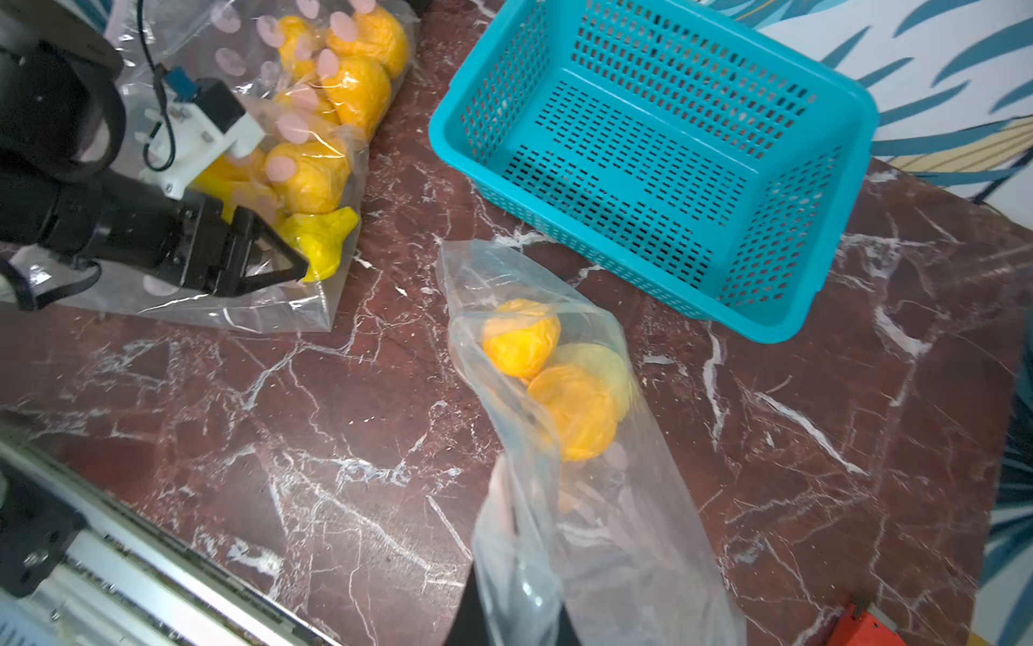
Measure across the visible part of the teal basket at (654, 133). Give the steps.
Physical size ~ 36.0 cm
Edge pixels: (477, 43), (840, 234)
Size in the image = sqrt((840 - 477)**2 + (234 - 43)**2) = 410 px
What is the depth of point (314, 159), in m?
0.352
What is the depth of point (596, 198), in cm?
42.5
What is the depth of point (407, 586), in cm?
34.3
